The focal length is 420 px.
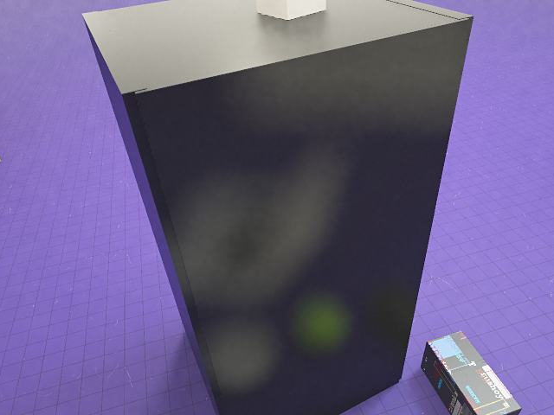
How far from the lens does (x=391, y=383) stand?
2.220 ft

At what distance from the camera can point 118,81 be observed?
284 millimetres

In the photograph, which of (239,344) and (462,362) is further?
(462,362)

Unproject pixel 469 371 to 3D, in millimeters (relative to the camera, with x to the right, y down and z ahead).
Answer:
(282, 240, 616)

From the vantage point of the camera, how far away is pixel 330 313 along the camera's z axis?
0.49 meters

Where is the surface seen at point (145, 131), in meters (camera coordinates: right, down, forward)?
(-0.088, -0.051, 0.285)

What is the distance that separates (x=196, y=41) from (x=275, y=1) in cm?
9.0

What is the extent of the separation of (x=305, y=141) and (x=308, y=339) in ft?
0.86

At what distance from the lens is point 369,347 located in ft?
1.90

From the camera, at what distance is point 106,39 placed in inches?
14.59

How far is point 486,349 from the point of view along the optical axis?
722 mm

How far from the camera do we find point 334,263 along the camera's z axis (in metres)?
0.45

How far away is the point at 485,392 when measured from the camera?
0.59m

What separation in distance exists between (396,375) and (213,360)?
14.01 inches

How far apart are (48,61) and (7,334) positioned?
183.6cm

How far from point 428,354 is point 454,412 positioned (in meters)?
0.09

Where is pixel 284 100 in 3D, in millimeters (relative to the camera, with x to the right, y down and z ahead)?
(6, -79, 314)

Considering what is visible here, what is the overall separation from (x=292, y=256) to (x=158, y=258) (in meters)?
0.62

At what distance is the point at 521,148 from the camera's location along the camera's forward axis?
1230mm
